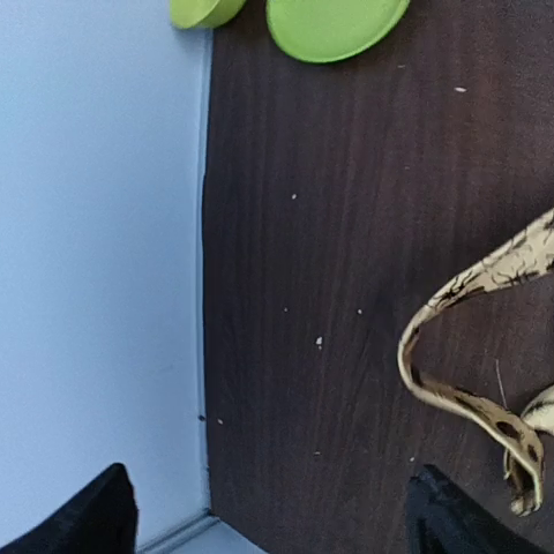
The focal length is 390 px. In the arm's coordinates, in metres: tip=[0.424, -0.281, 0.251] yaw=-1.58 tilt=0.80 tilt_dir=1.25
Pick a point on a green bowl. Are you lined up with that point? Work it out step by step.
Green bowl: pixel (207, 14)
Spot straight below the gripper: (491, 317)
Error right in the image ≈ -0.260 m
Error up in the image ≈ 0.284 m
Image right, in the arm's axes = (cos(yaw), sin(yaw)) = (cos(-1.58), sin(-1.58)) = (-0.009, -1.000)
Image up, in the arm's axes = (-sin(yaw), cos(yaw)) = (1.000, -0.009)
Move = error right × image right + error up × image up = -0.260 × (-0.009, -1.000) + 0.284 × (1.000, -0.009) = (0.286, 0.257) m
Target = tip + move = (0.424, -0.281) + (0.286, 0.257) = (0.710, -0.024) m
Distance to move = √(0.286² + 0.257²) = 0.385 m
Lined up (within 0.02 m)? 0.385 ≥ 0.02, so no
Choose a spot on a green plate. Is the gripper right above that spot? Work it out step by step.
Green plate: pixel (317, 31)
Spot straight below the gripper: (491, 317)
Error right in the image ≈ -0.151 m
Error up in the image ≈ 0.239 m
Image right, in the arm's axes = (cos(yaw), sin(yaw)) = (cos(-1.58), sin(-1.58)) = (-0.009, -1.000)
Image up, in the arm's axes = (-sin(yaw), cos(yaw)) = (1.000, -0.009)
Move = error right × image right + error up × image up = -0.151 × (-0.009, -1.000) + 0.239 × (1.000, -0.009) = (0.240, 0.149) m
Target = tip + move = (0.424, -0.281) + (0.240, 0.149) = (0.664, -0.132) m
Distance to move = √(0.240² + 0.149²) = 0.282 m
Lined up (within 0.02 m)? 0.282 ≥ 0.02, so no
